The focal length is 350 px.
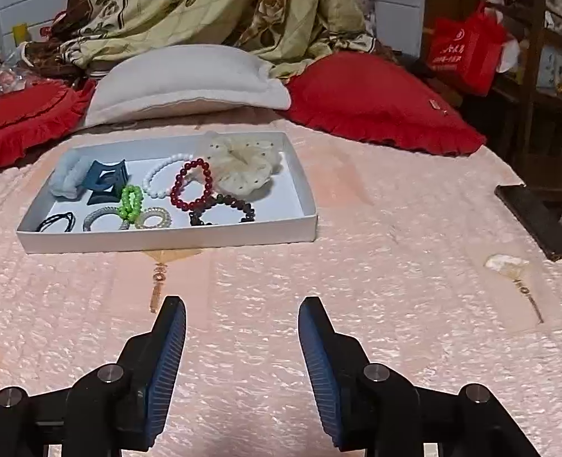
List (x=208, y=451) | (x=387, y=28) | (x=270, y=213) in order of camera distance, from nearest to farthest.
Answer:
(x=208, y=451) → (x=270, y=213) → (x=387, y=28)

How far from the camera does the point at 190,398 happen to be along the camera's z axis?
0.225m

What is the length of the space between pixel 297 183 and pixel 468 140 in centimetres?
37.0

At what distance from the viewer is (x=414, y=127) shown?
1.795 feet

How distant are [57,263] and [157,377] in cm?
31.6

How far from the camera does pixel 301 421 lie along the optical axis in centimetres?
21.7

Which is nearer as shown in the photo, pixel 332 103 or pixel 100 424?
pixel 100 424

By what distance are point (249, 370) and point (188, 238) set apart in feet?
0.510

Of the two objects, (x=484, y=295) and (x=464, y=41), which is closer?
(x=484, y=295)

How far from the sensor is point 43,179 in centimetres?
43.1

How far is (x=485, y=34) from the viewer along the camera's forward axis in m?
0.917

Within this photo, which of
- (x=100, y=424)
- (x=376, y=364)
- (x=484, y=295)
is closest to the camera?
(x=100, y=424)

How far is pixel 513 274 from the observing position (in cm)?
33.3

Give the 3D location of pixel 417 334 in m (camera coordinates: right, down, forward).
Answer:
(0.121, 0.092, 0.277)

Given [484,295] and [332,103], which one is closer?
[484,295]

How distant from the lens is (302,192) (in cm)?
41.2

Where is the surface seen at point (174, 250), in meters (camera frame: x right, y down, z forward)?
(-0.110, 0.023, 0.347)

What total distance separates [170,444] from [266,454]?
6.5 cm

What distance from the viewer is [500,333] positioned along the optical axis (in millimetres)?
273

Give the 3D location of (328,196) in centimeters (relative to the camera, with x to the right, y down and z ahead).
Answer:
(6.0, -3.9, 42.6)

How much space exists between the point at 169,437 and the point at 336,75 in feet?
2.098

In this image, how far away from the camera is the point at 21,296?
274 millimetres

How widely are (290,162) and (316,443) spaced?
0.362 meters
